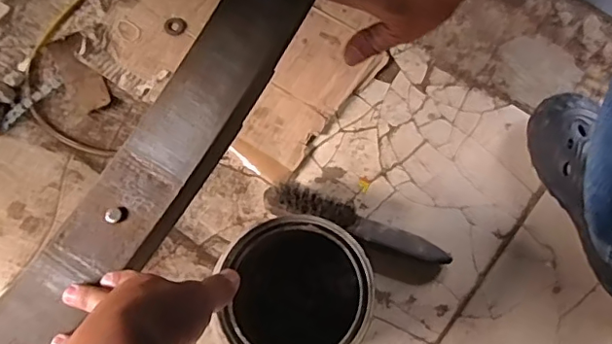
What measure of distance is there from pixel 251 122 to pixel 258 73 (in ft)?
0.853

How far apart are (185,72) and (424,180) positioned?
1.150 ft

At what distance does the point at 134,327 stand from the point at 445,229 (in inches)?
18.62

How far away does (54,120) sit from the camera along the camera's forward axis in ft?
2.431

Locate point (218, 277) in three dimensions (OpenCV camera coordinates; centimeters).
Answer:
(-6.0, 7.3, 38.3)

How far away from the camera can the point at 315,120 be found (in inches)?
28.28

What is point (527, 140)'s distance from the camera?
0.682 m

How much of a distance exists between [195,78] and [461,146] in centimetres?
38.0

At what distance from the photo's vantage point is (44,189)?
0.726 meters

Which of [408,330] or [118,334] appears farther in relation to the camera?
[408,330]

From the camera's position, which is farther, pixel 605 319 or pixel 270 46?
pixel 605 319

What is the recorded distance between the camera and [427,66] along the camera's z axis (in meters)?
0.747

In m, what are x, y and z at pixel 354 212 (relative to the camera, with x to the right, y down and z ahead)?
(0.062, 0.051, 0.684)

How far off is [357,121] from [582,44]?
33.2 cm

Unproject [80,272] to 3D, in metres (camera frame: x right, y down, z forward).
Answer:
(-0.172, 0.077, 0.434)

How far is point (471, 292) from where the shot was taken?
65.1 centimetres

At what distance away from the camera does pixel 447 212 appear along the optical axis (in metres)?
0.679

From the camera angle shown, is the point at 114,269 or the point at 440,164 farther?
the point at 440,164

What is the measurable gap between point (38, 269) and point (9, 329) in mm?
46

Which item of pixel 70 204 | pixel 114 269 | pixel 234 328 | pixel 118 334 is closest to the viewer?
pixel 118 334

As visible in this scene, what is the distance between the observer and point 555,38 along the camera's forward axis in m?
0.734

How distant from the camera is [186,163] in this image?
459 mm

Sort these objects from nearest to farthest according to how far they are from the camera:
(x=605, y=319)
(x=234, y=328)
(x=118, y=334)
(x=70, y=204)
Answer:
1. (x=118, y=334)
2. (x=234, y=328)
3. (x=605, y=319)
4. (x=70, y=204)
